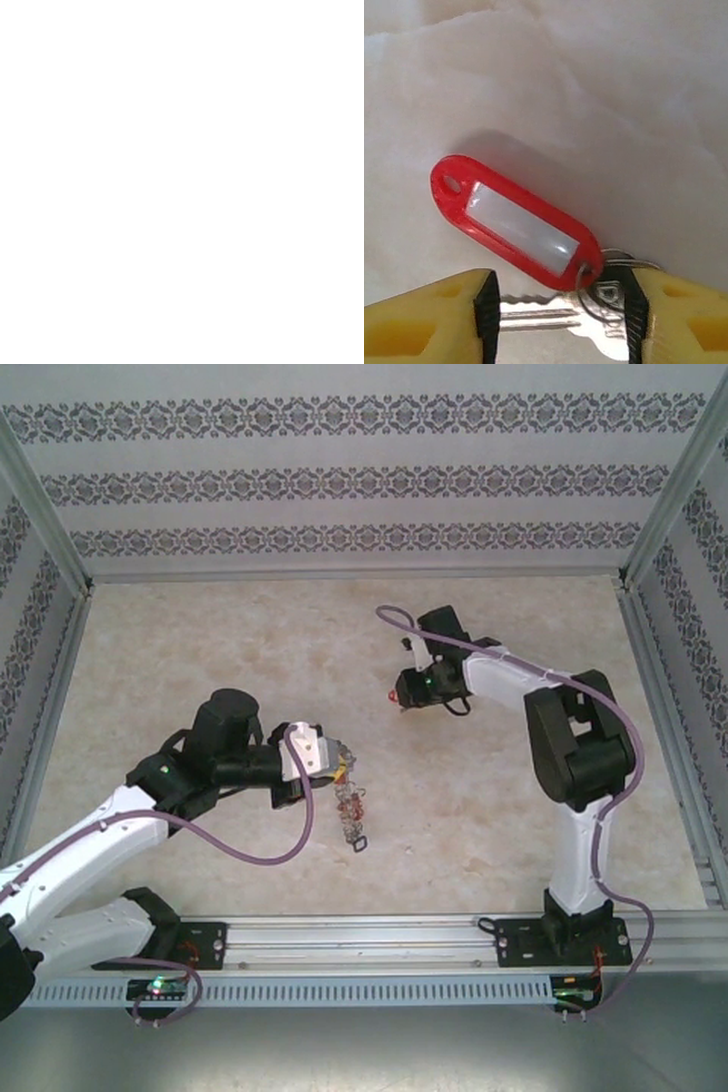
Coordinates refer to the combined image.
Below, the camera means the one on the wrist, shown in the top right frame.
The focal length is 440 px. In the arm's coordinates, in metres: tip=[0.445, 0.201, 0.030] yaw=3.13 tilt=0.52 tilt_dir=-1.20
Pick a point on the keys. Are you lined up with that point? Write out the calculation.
Keys: pixel (584, 317)
Spot straight below the gripper: (575, 270)
Error right in the picture ≈ 0.001 m
Error up in the picture ≈ -0.014 m
Picture right, in the arm's axes = (cos(yaw), sin(yaw)) = (cos(3.13), sin(3.13)) = (-1.000, 0.012)
Picture up, in the arm's axes = (-sin(yaw), cos(yaw)) = (-0.012, -1.000)
Move = error right * picture right + error up * picture up = 0.001 * (-1.000, 0.012) + (-0.014) * (-0.012, -1.000) = (-0.001, 0.014) m
Goal = tip + move = (0.445, 0.201) + (-0.001, 0.014) = (0.444, 0.215) m
Distance to move = sqrt((-0.001)^2 + 0.014^2) = 0.014 m
Lined up (within 0.02 m)? 0.014 < 0.02, so yes
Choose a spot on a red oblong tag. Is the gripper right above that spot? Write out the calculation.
Red oblong tag: pixel (516, 224)
Spot straight below the gripper: (575, 270)
Error right in the picture ≈ -0.015 m
Error up in the picture ≈ 0.011 m
Picture right, in the arm's axes = (cos(yaw), sin(yaw)) = (cos(3.13), sin(3.13)) = (-1.000, 0.012)
Picture up, in the arm's axes = (-sin(yaw), cos(yaw)) = (-0.012, -1.000)
Move = error right * picture right + error up * picture up = -0.015 * (-1.000, 0.012) + 0.011 * (-0.012, -1.000) = (0.015, -0.011) m
Goal = tip + move = (0.445, 0.201) + (0.015, -0.011) = (0.460, 0.190) m
Distance to move = sqrt(0.015^2 + (-0.011)^2) = 0.019 m
Lined up (within 0.02 m)? 0.019 < 0.02, so yes
